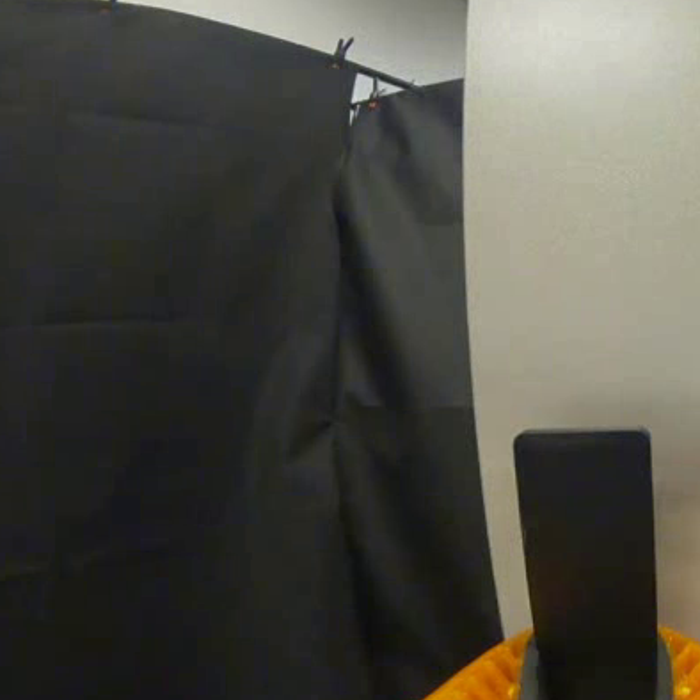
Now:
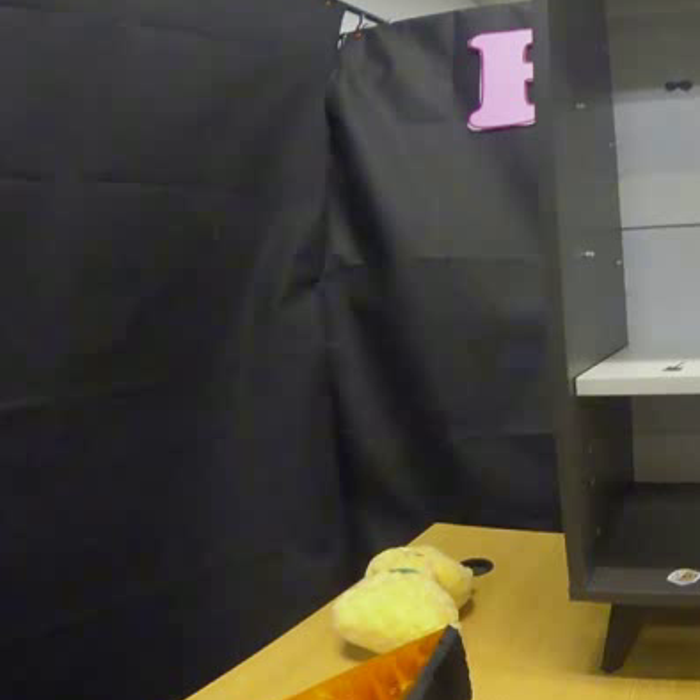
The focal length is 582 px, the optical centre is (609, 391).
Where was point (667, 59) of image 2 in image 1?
hidden
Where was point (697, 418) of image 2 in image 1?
hidden
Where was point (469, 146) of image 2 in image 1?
hidden
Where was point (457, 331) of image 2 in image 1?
[464, 468]
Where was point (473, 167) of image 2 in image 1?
hidden
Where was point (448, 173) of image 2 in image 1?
[458, 302]
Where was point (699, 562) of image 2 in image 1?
out of view
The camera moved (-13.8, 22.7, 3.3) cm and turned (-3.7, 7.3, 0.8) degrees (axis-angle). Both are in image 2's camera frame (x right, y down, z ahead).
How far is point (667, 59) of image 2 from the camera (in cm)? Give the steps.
Match in image 1: hidden, so can't triangulate
Depth ~ 64.4 cm
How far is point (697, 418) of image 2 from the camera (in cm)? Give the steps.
Match in image 1: hidden, so can't triangulate
Depth ~ 66.6 cm
